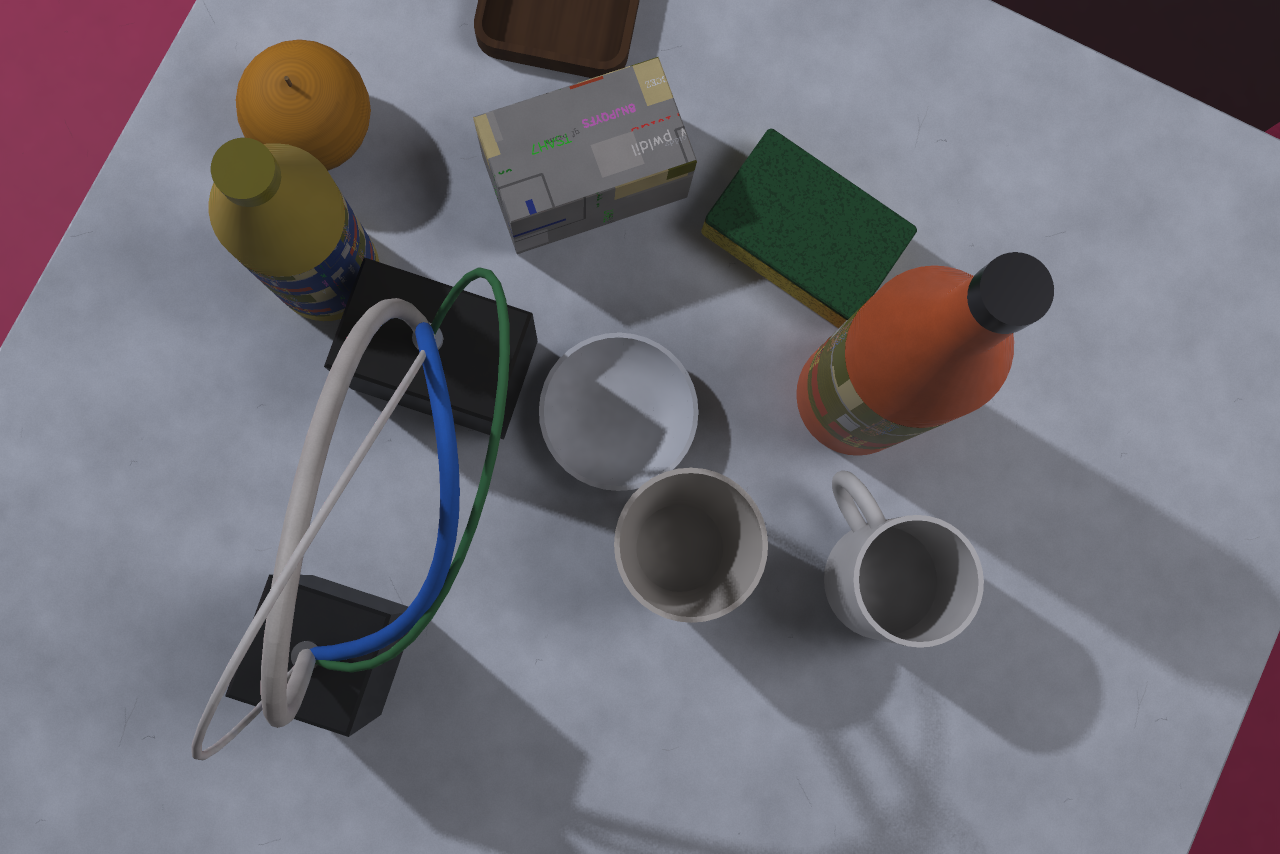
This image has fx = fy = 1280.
Give me the depth of the bottle located at (x=920, y=353). [cm]
Answer: Relative to the camera, the bottle located at (x=920, y=353) sits at a depth of 58.4 centimeters.
Would you say the cup located at (x=691, y=545) sits under 190 centimeters away from the camera?
Answer: yes
depth from camera for the box located at (x=586, y=154)
[cm]
Answer: The box located at (x=586, y=154) sits 74.2 centimeters from the camera.
